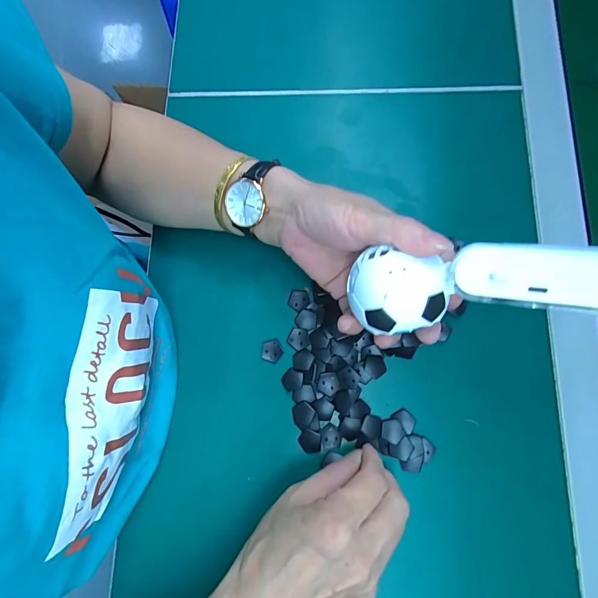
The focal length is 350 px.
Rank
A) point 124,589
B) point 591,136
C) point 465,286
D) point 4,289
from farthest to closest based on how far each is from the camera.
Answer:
point 591,136
point 124,589
point 465,286
point 4,289

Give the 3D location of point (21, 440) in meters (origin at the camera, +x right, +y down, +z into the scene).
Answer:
(-0.136, 0.069, 0.170)

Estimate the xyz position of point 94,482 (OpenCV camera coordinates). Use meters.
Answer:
(-0.117, 0.105, 0.198)

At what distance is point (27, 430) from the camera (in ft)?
0.57

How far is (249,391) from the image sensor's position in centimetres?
29.1

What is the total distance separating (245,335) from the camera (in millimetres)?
299

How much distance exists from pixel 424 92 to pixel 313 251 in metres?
0.22

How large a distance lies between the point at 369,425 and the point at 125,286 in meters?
0.21

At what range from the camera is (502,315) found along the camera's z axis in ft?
0.96

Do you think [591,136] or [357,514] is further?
[591,136]

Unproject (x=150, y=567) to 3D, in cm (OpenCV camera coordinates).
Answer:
(-11.2, 20.2, 25.9)

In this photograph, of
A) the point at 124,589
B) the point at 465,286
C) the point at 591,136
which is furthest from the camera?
the point at 591,136

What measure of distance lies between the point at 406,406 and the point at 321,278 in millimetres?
125

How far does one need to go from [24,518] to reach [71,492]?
0.071ft

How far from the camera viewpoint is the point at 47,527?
17.0 cm

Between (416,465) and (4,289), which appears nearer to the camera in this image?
(4,289)

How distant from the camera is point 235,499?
275 mm

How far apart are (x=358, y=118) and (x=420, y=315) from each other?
22.6 centimetres

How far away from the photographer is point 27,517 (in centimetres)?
16.4

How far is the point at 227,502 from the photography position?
27.5 centimetres

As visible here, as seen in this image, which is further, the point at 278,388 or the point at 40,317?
the point at 278,388

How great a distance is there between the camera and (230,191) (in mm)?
254

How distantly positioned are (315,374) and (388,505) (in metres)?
0.10
